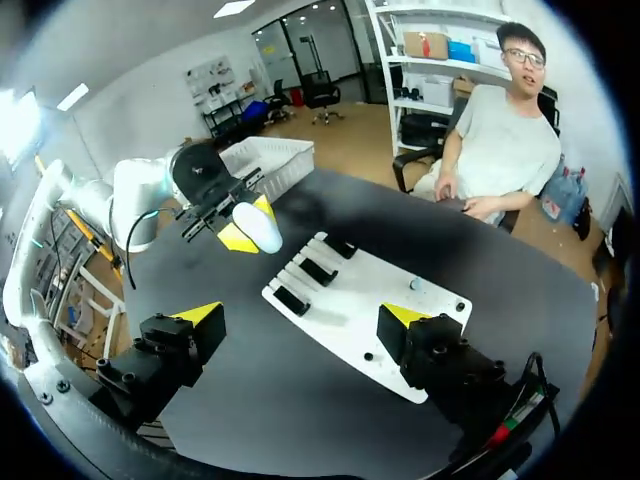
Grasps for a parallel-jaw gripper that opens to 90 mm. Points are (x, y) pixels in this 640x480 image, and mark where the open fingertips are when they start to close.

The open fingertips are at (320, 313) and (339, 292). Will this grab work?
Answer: No

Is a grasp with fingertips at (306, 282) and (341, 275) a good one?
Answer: No

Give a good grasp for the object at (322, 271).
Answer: [[311, 286], [328, 267]]

